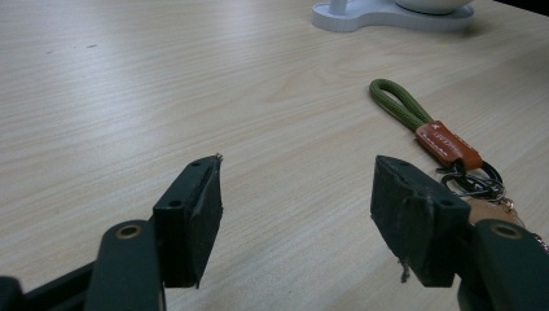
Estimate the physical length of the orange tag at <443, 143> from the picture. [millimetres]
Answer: Around 41 millimetres, longest side.
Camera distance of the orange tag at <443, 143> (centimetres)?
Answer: About 17.7 centimetres.
